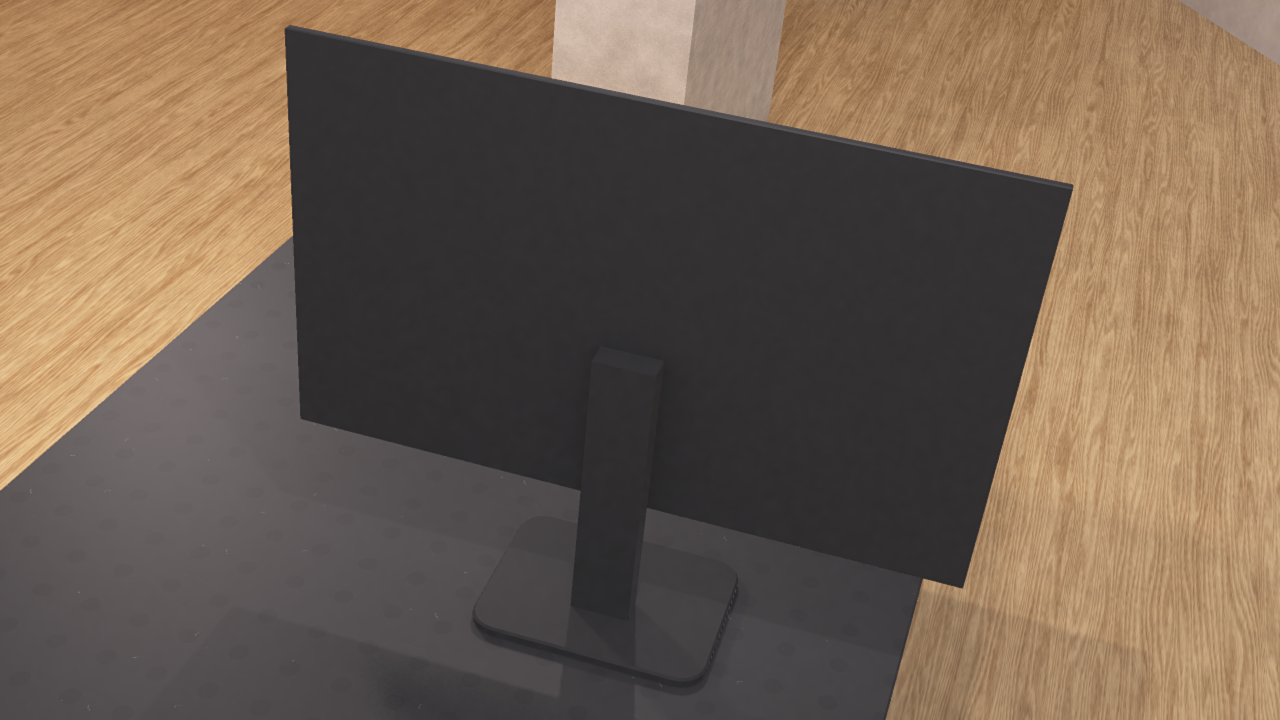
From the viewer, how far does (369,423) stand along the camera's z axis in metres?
1.39

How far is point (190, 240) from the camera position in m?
3.14

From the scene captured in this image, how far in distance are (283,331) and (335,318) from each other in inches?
17.19

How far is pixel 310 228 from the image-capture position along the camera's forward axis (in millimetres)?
1293

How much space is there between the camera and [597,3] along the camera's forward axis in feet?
9.62

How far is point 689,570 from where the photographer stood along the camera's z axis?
1452 millimetres

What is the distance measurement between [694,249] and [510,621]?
0.40 meters

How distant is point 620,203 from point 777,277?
0.14 metres

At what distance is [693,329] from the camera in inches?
48.66

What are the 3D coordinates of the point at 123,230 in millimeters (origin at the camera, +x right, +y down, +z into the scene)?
(-1069, -268, 3150)

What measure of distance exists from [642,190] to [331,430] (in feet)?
1.86

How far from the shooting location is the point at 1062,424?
2.87 metres

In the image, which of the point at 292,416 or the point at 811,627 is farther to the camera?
the point at 292,416

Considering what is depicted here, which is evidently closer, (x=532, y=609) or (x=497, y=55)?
(x=532, y=609)

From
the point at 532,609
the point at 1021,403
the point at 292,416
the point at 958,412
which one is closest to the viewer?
the point at 958,412

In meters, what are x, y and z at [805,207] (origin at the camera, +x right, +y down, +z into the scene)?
(0.125, -0.115, 1.151)

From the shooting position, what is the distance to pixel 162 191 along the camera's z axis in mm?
3303

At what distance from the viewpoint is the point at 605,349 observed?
1265 millimetres

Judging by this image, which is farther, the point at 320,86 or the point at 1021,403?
the point at 1021,403

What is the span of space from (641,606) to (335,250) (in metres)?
0.43

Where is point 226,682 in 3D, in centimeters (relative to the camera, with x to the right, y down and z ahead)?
(-35.1, 27.4, 129.4)

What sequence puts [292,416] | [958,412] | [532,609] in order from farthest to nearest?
[292,416]
[532,609]
[958,412]

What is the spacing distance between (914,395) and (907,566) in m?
0.17
